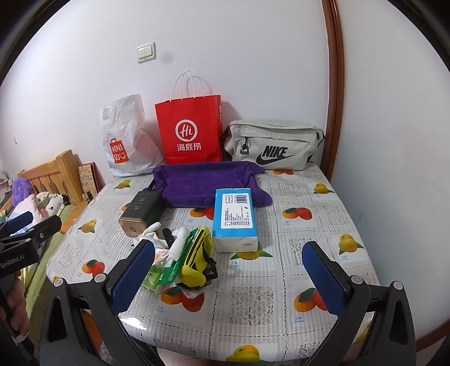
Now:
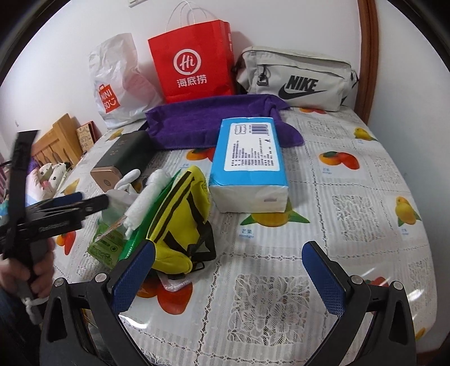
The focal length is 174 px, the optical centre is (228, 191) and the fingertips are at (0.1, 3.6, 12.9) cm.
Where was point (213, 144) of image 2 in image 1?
[209, 205]
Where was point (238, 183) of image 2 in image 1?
[229, 236]
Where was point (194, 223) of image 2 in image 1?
[203, 258]
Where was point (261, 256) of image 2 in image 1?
[243, 276]
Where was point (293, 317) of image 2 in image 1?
[265, 308]
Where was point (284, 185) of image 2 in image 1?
[255, 236]
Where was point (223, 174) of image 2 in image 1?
[220, 230]
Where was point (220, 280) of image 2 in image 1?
[220, 290]
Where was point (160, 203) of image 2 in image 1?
[189, 247]
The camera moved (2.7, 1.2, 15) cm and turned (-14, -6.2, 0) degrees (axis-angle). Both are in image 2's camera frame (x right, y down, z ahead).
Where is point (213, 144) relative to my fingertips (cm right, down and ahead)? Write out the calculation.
Match in image 1: (209, 205)
Lens distortion: too large to triangulate
Estimated depth ≈ 32.3 cm
Right of the camera ≈ -3.0 cm
Down from the camera ≈ -9.0 cm
From the fingertips = (right, down, depth) − fingertips = (-3.0, -9.0, 32.3) − (0.1, 3.6, 12.9) = (-3.1, -12.6, 19.4) cm
Between the fingers? no
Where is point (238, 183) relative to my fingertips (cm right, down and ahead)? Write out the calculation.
Match in image 1: (229, 236)
Lens distortion: too large to triangulate
Estimated depth ≈ 18.5 cm
Right of the camera = (x − centre x) × depth / focal length = (238 − 228) × 18.5 / 174 = 1.1 cm
Down from the camera = (y − centre y) × depth / focal length = (183 − 191) × 18.5 / 174 = -0.9 cm
From the fingertips = (right, down, depth) − fingertips = (1.1, -0.9, 18.5) − (0.1, 3.6, 12.9) = (1.0, -4.5, 5.6) cm
Between the fingers? no
